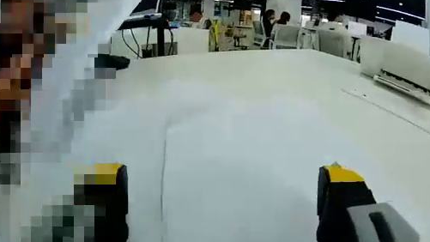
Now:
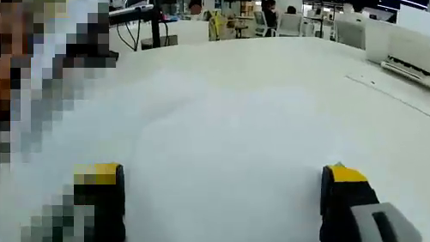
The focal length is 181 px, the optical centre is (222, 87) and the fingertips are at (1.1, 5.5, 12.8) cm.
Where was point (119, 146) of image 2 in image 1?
[130, 151]
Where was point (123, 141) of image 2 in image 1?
[134, 147]
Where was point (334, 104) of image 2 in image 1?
[329, 113]
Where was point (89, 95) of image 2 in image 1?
[100, 102]
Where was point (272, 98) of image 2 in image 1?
[276, 106]
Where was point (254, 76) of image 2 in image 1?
[259, 87]
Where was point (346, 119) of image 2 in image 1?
[339, 127]
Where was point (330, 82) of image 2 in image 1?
[326, 94]
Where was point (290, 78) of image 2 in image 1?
[291, 89]
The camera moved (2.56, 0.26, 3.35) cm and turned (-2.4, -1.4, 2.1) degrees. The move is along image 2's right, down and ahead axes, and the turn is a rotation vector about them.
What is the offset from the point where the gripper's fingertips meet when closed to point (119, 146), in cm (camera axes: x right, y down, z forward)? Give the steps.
Match in image 1: (130, 151)
Lens distortion: too large to triangulate
Estimated depth: about 13.9 cm
Right of the camera: about -9.3 cm
Down from the camera: about 5.3 cm
Offset = (right, down, depth) - fingertips = (-9.3, 5.3, 13.9) - (1.1, 5.5, 12.8) = (-10.4, -0.2, 1.1) cm
If I closed now, would that point be between the fingertips? no
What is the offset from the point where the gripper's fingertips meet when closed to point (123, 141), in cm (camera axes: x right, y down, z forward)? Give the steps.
Match in image 1: (134, 147)
Lens distortion: too large to triangulate
Estimated depth: about 14.6 cm
Right of the camera: about -9.3 cm
Down from the camera: about 5.0 cm
Offset = (right, down, depth) - fingertips = (-9.3, 5.0, 14.6) - (1.1, 5.5, 12.8) = (-10.4, -0.5, 1.8) cm
If I closed now, would that point be between the fingertips? no
